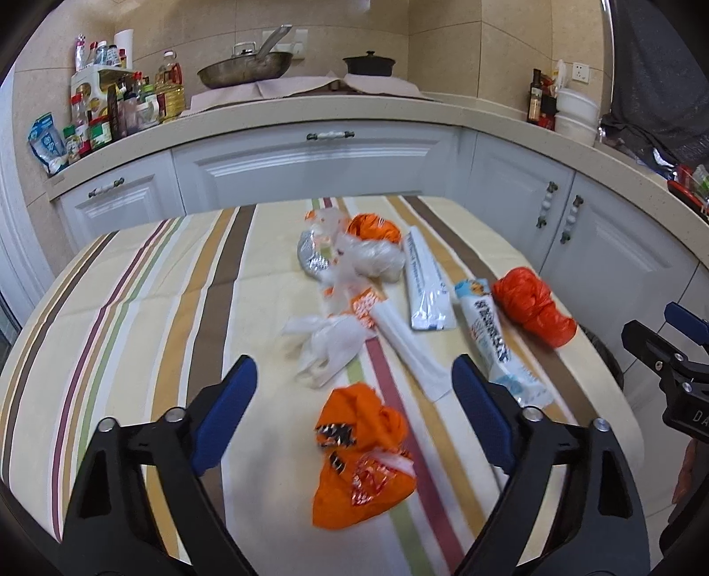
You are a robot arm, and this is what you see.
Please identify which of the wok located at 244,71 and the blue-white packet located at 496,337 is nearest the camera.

the blue-white packet

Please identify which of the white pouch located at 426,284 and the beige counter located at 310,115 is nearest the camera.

the white pouch

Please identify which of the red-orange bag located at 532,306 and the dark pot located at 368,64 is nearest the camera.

the red-orange bag

